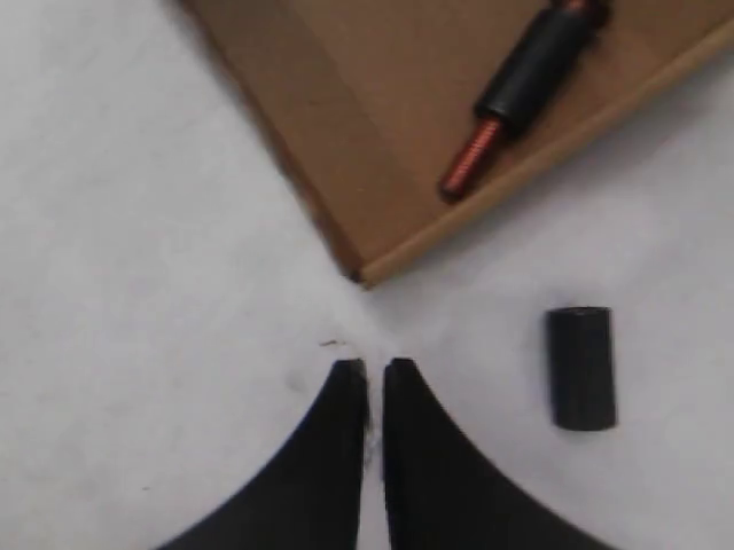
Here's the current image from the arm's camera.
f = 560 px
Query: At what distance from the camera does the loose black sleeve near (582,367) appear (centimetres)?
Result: Estimated at 16.4 centimetres.
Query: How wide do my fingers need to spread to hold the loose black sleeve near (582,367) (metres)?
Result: 0.020 metres
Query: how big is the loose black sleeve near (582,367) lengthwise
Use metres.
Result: I'd put the loose black sleeve near (582,367) at 0.036 metres.
